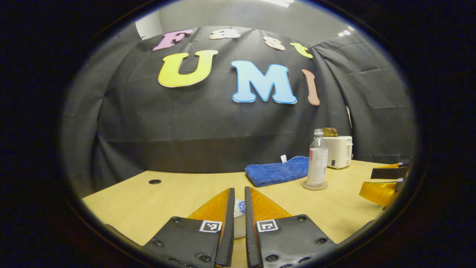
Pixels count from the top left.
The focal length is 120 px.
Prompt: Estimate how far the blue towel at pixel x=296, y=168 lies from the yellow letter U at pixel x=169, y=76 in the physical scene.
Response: 859 mm.

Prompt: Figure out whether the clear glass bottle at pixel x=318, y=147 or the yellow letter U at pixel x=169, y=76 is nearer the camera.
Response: The clear glass bottle.

